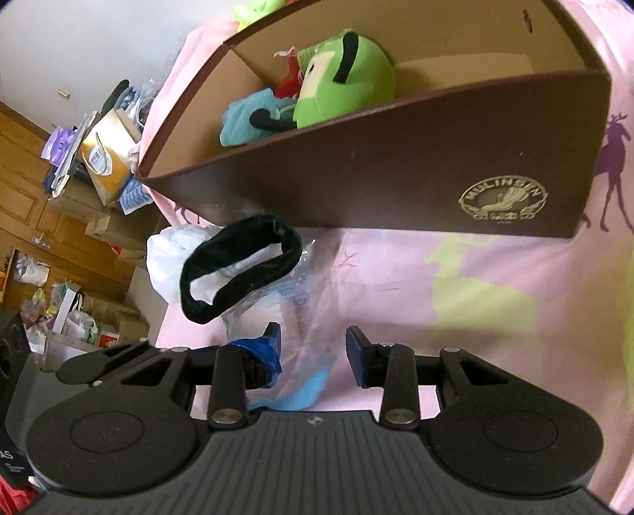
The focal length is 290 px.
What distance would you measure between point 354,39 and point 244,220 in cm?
14.4

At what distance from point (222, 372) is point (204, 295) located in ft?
0.49

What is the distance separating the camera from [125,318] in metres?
1.63

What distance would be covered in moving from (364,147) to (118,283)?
2.52 m

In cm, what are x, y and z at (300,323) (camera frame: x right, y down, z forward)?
(-1.1, 4.4, 20.0)

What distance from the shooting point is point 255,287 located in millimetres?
196

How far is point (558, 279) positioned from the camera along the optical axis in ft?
0.39

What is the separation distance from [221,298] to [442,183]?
0.16m

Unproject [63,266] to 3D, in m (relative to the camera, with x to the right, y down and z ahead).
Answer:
(-1.943, 0.057, 1.661)

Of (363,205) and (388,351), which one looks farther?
(363,205)

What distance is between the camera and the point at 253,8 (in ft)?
1.41

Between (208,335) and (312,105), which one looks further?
(208,335)

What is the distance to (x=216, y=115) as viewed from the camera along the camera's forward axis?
28.2 centimetres

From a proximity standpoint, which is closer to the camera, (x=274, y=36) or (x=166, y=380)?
(x=166, y=380)

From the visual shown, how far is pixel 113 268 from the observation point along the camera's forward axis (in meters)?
1.99

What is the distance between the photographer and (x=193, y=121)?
0.26m

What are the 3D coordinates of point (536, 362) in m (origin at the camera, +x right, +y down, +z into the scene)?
(0.113, 0.053, 0.114)

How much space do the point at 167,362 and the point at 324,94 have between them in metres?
0.18

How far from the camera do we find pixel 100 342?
55.42 inches

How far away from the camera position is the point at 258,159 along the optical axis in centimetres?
12.4

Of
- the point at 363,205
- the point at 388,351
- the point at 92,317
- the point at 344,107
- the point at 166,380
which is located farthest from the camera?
the point at 92,317

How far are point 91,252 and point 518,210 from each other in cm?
254.5

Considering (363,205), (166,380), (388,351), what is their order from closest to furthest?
1. (166,380)
2. (388,351)
3. (363,205)
